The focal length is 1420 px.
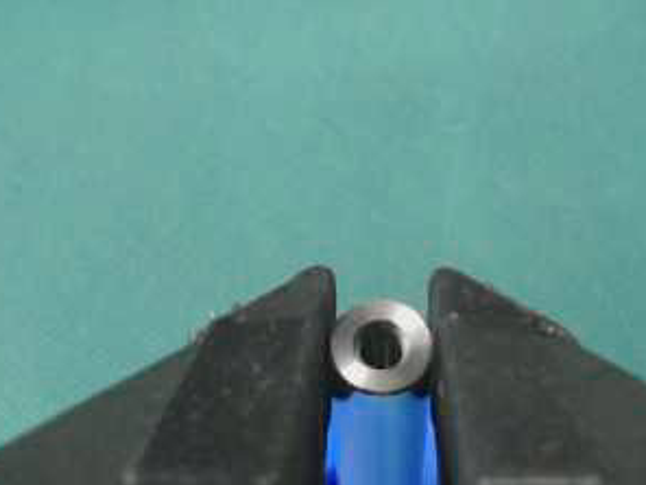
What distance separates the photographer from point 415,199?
281 mm

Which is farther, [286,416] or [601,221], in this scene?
[601,221]

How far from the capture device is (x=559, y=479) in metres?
0.10

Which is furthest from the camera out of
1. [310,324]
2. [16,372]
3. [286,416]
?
[16,372]

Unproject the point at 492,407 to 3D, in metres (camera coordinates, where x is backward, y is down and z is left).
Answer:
(-0.111, 0.013, -0.013)

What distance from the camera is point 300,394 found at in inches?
4.57

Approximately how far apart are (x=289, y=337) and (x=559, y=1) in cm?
19.6

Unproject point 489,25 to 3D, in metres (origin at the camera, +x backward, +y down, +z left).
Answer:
(-0.302, -0.046, -0.036)

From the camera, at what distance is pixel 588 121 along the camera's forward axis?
0.29 metres

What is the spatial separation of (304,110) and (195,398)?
0.19 m

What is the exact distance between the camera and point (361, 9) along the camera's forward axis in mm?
306

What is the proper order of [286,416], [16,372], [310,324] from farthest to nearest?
[16,372] → [310,324] → [286,416]

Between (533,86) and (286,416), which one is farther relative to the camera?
(533,86)

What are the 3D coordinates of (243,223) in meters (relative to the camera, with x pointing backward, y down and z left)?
(-0.280, -0.004, 0.016)

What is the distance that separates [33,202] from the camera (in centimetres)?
28.5

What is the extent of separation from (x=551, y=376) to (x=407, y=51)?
190 mm

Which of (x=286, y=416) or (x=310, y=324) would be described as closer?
(x=286, y=416)

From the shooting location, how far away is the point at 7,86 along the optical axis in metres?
0.30

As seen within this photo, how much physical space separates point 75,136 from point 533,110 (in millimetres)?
94

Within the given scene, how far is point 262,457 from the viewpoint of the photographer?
0.334ft

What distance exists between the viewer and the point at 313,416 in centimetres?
12.7

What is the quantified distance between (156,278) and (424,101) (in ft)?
0.22
